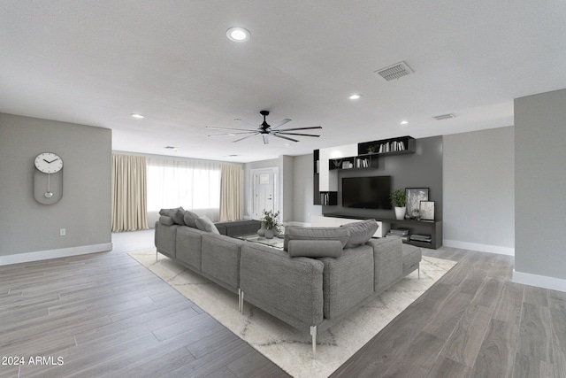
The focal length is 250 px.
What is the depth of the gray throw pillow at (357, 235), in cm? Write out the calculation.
Endpoints: (342, 227), (374, 220)
Real span ≈ 33.0 cm
Span in the image = √((374 − 342)² + (227 − 220)²) = 33 px
Distance = focal length × real span ÷ span in the image = 250 × 33.0 ÷ 33 = 250.0 cm
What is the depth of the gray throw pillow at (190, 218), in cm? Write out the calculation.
Endpoints: (191, 211), (191, 227)
Real span ≈ 24.0 cm
Span in the image = 227 − 211 = 16 px
Distance = focal length × real span ÷ span in the image = 250 × 24.0 ÷ 16 = 375.0 cm
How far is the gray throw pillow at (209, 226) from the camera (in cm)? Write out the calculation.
Endpoints: (198, 216), (220, 234)
Real span ≈ 39.2 cm
Span in the image = √((220 − 198)² + (234 − 216)²) = 28 px
Distance = focal length × real span ÷ span in the image = 250 × 39.2 ÷ 28 = 350.0 cm
